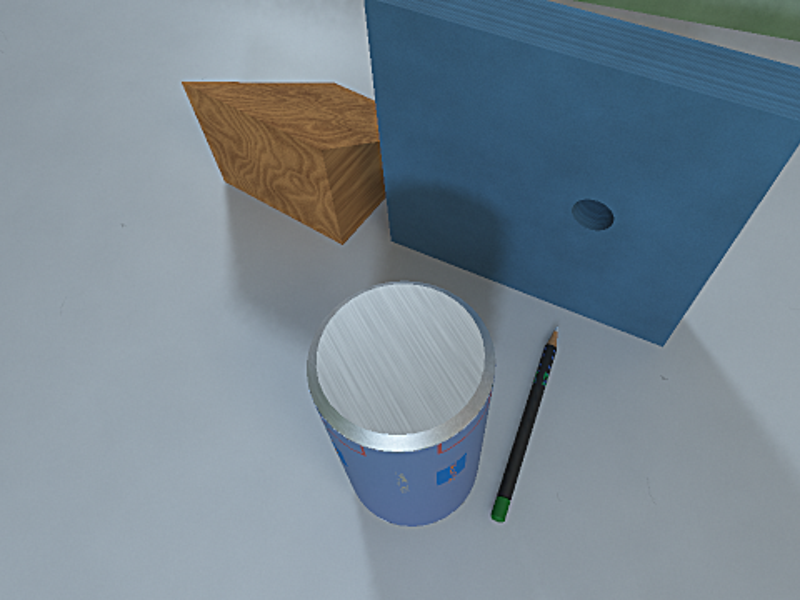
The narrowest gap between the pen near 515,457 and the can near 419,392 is 1.2 centimeters.
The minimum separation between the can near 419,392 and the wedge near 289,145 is 11.5 centimeters.
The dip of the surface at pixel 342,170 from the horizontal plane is 90°.
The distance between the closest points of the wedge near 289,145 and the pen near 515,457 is 14.3 centimeters.
